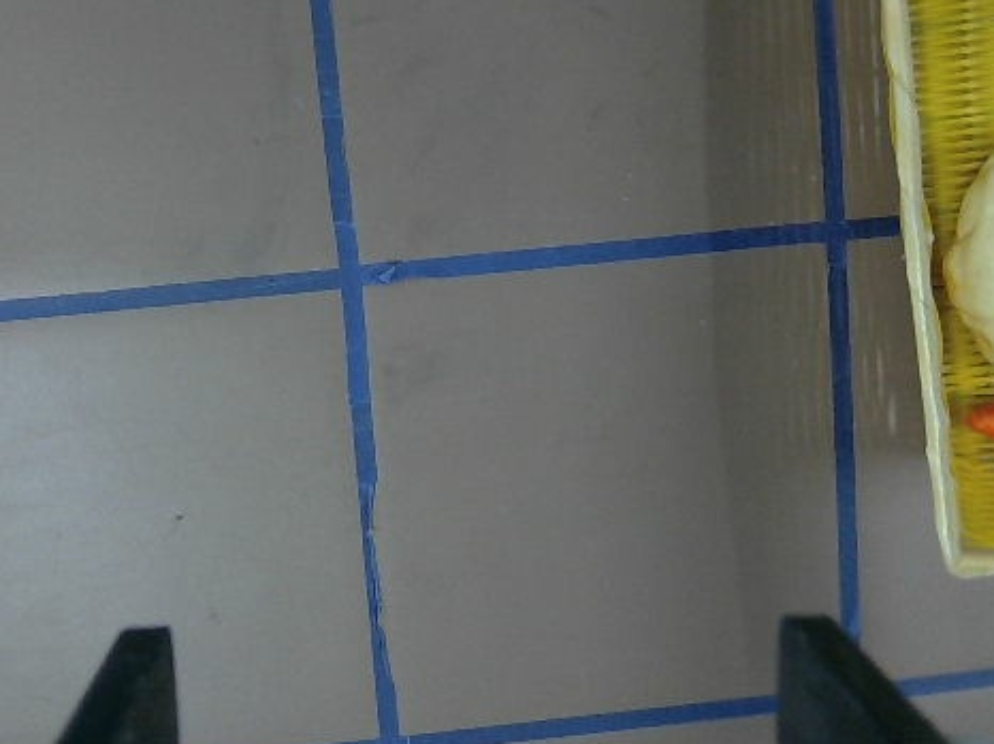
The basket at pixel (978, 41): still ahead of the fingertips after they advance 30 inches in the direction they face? no
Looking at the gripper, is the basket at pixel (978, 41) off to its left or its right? right
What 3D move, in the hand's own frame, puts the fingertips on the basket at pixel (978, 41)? right: 10.3 inches; up: 5.6 inches; forward: 13.0 inches
